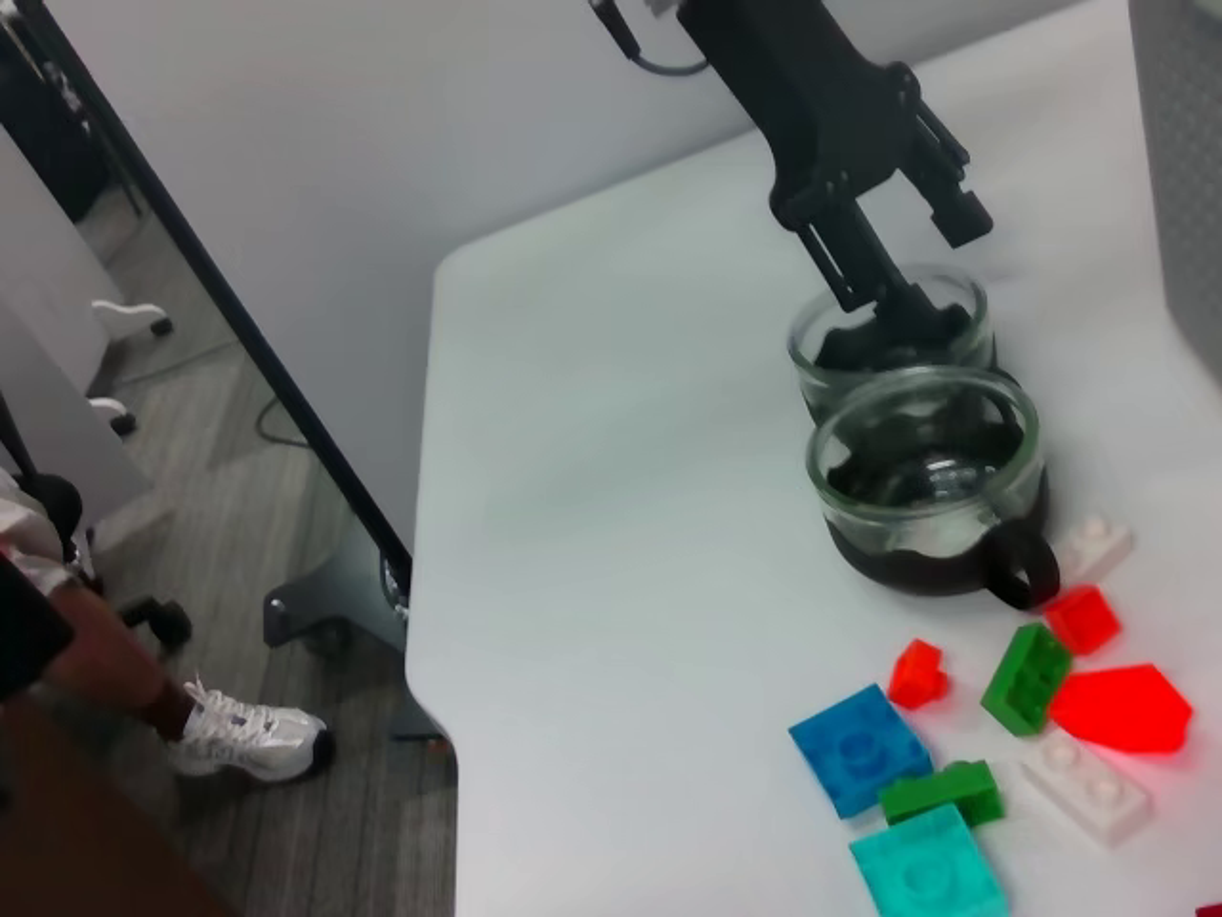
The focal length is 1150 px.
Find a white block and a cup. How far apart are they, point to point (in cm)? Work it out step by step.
White block: at (1079, 784), depth: about 31.9 cm
Cup: at (927, 472), depth: about 40.6 cm
Difference in the image plane: about 8.7 cm
Depth difference = 40.6 - 31.9 = 8.7 cm
Straight-line distance = sqrt(difference in the image plane^2 + depth difference^2) = sqrt(8.7^2 + 8.7^2) = 12.3 cm
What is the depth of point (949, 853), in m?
0.313
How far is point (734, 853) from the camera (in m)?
0.350
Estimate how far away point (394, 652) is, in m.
1.657
